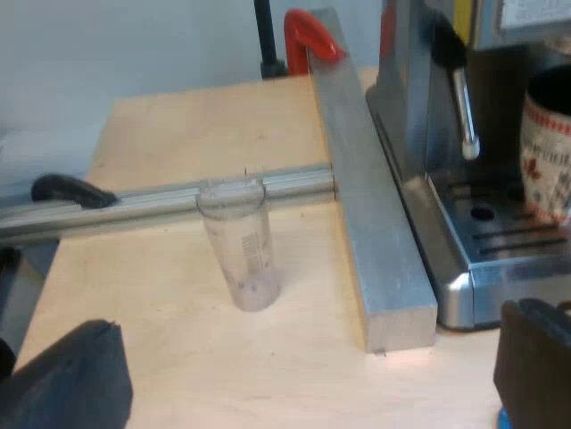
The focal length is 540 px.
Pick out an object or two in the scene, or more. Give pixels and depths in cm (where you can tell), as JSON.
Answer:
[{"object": "mug", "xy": [549, 148], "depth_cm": 36.4}, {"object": "espresso machine", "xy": [410, 89], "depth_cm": 43.4}, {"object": "measuring glass", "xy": [241, 246]}, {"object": "bench", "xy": [178, 143], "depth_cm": 67.5}]

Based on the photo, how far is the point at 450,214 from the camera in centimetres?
43.6

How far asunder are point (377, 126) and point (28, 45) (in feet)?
2.86

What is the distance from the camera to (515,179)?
458 millimetres

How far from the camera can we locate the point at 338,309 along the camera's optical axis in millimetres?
447

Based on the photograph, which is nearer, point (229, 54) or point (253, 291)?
point (253, 291)

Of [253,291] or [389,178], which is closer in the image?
[253,291]

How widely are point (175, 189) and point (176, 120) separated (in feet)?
0.62

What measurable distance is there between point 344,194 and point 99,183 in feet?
1.01

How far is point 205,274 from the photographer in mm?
494

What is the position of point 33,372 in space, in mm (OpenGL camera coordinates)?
(-45, -25, -96)

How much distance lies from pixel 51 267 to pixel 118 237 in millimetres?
67

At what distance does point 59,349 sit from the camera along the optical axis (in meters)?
0.10

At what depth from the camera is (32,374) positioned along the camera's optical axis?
0.313ft

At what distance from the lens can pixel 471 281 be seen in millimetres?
386

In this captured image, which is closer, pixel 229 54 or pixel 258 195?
pixel 258 195

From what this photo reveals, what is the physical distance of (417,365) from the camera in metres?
0.40

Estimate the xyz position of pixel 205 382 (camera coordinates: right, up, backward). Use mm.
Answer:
(-66, -116, -410)
